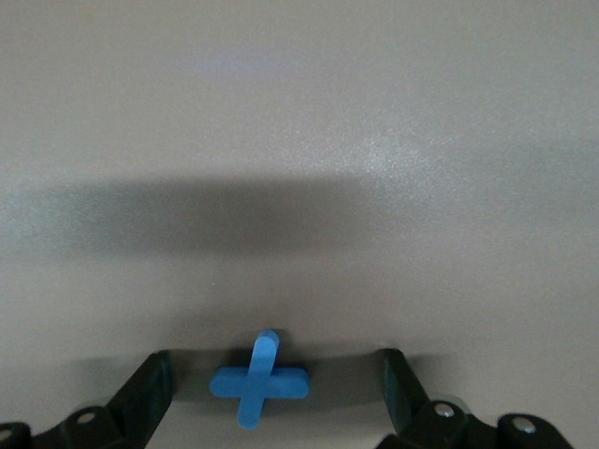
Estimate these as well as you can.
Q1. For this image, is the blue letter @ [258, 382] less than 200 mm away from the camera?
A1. yes

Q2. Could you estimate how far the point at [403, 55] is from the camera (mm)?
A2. 129 mm

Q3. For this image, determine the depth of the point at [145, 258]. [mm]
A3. 136 mm

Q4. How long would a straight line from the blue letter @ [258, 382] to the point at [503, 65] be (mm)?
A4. 146 mm

